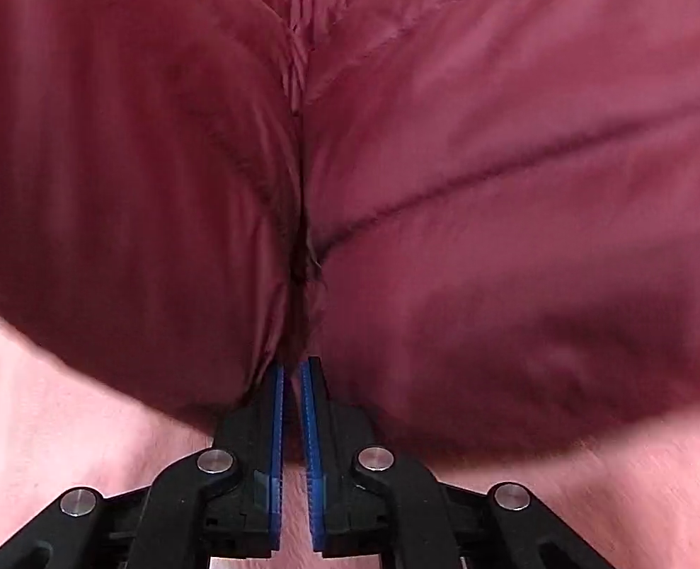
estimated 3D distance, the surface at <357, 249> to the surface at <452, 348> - 3.9 cm
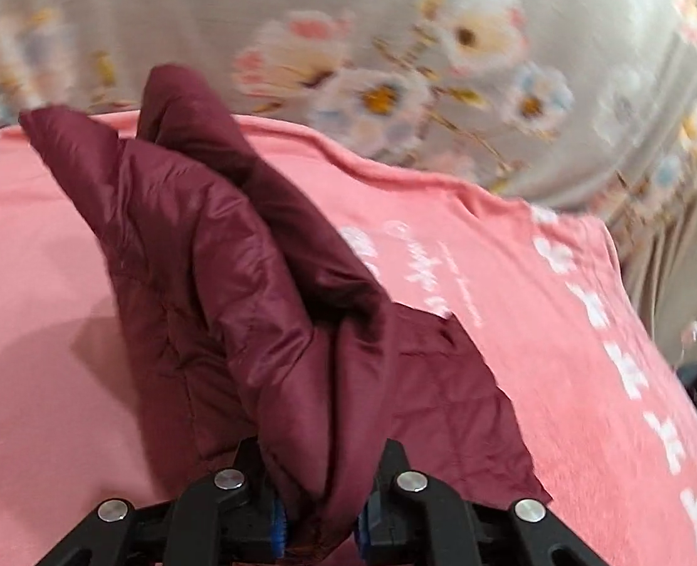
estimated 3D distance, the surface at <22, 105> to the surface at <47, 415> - 55.9 cm
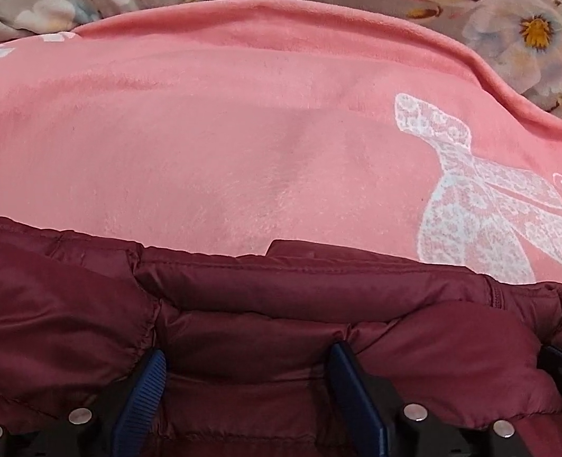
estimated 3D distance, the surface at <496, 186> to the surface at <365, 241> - 17.8 cm
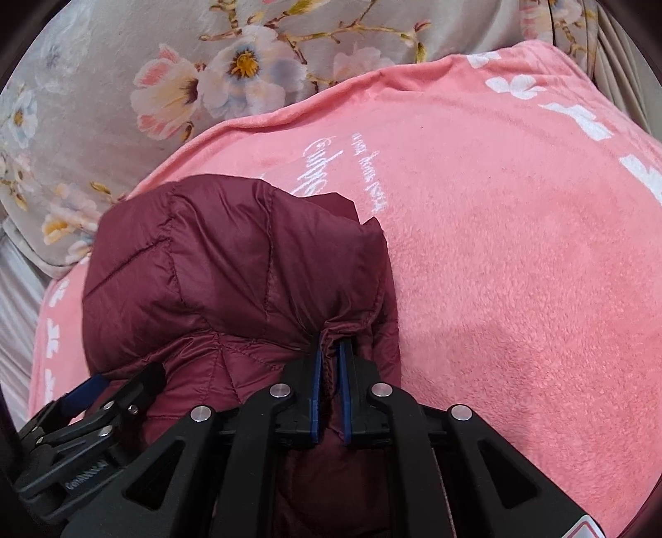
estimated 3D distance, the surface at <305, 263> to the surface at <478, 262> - 9.7 cm
